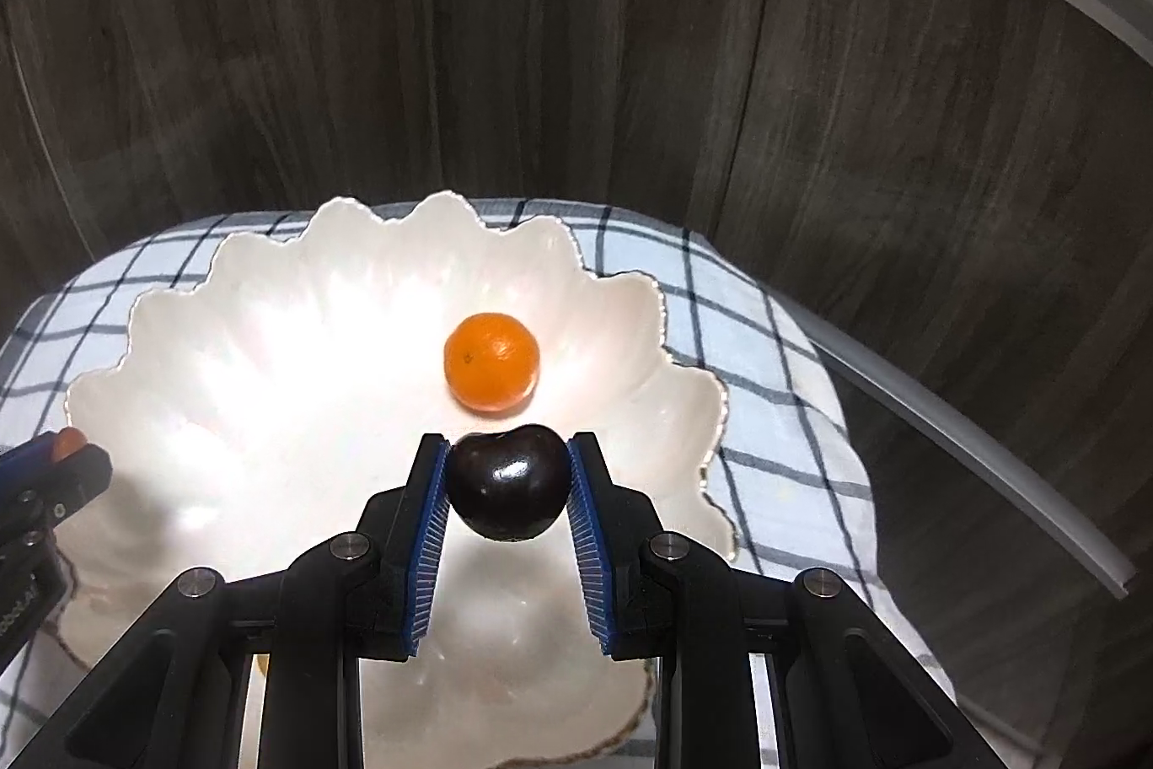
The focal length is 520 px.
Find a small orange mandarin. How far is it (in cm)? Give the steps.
Position in the image: (490, 360)
Edges: (492, 313), (492, 418)
Apparent span = 418 − 313 = 105 px
Real span ≈ 4.9 cm
Depth = focal length × real span / apparent span = 520 × 4.9 / 105 = 24.3 cm
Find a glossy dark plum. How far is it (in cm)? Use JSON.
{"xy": [506, 483], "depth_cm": 10.8}
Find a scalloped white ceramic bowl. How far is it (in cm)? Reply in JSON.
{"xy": [179, 317], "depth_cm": 23.7}
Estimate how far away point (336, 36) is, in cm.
47.5
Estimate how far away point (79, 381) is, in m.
0.183
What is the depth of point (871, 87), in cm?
25.1
